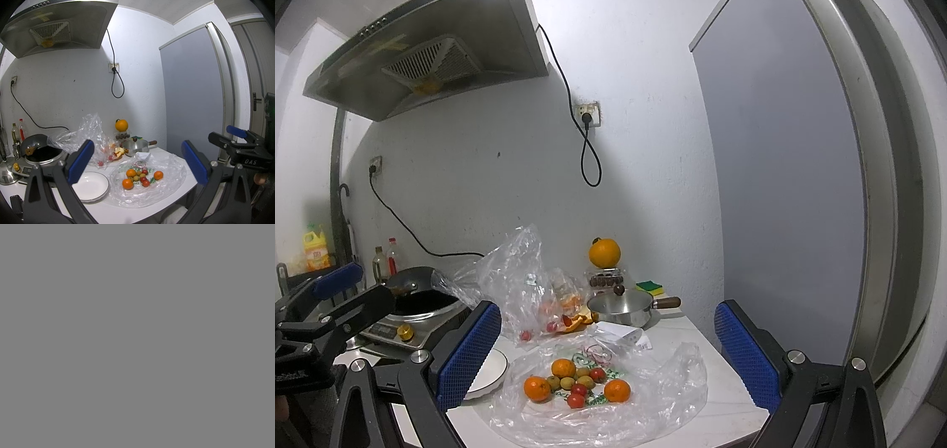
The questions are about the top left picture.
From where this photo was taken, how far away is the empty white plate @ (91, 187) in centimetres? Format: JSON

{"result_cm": 31.3}

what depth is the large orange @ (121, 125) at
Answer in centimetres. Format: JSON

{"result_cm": 74.9}

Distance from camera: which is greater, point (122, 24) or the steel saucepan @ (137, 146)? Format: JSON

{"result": "point (122, 24)"}

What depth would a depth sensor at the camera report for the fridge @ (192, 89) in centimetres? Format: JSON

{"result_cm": 59.2}

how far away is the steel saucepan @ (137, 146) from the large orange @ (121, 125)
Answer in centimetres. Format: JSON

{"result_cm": 20.1}

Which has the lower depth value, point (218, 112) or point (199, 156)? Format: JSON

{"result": "point (199, 156)"}

